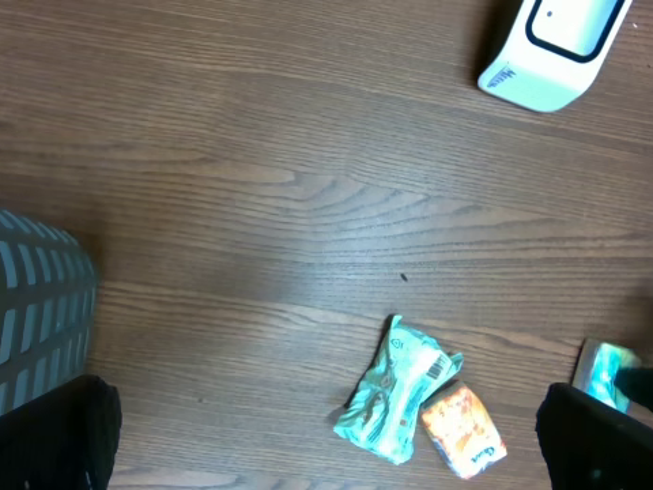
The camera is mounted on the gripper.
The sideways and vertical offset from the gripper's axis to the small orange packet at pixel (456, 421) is 120 mm to the right and 249 mm down.
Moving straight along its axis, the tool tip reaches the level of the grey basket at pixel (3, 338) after 95 mm.
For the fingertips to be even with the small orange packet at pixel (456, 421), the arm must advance 221 mm.
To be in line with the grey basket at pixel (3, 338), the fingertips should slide 151 mm to the left.
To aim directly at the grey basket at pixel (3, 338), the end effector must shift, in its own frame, down.
